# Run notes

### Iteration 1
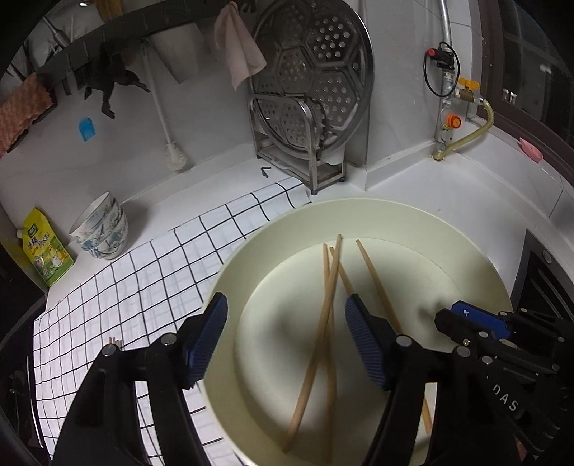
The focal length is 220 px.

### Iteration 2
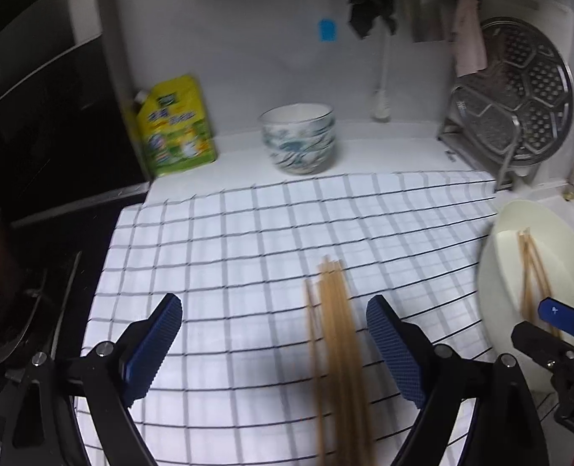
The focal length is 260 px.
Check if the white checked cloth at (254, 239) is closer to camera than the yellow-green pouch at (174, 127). yes
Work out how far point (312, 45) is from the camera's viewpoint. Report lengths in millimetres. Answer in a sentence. From the viewpoint of this photo, point (312, 45) is 374 mm away.
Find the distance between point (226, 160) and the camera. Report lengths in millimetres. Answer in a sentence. Seen from the camera, point (226, 160) lies at a depth of 478 mm.
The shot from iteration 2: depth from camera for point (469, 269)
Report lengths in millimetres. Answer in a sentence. Seen from the camera, point (469, 269) lies at a depth of 290 mm.
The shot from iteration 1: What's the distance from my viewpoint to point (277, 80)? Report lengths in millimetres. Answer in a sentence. The camera depth at point (277, 80) is 321 mm.
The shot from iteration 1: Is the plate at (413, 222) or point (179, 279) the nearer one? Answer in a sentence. In the depth comparison of the plate at (413, 222) and point (179, 279), the closer one is the plate at (413, 222).
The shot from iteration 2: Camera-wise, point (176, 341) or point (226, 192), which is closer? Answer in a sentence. Between point (176, 341) and point (226, 192), the one that comes first in depth is point (176, 341).
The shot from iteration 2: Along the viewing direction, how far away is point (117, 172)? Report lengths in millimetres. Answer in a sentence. The depth of point (117, 172) is 393 mm.
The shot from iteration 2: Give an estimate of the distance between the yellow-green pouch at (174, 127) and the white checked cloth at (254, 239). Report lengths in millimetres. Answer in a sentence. distance from the yellow-green pouch at (174, 127) to the white checked cloth at (254, 239) is roughly 272 mm
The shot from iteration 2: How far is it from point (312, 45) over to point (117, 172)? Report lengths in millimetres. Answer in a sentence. The estimated distance from point (117, 172) to point (312, 45) is 431 mm.
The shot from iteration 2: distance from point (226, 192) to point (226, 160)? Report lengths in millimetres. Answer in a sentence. In the real scene, point (226, 192) and point (226, 160) are separated by 131 mm, point to point.
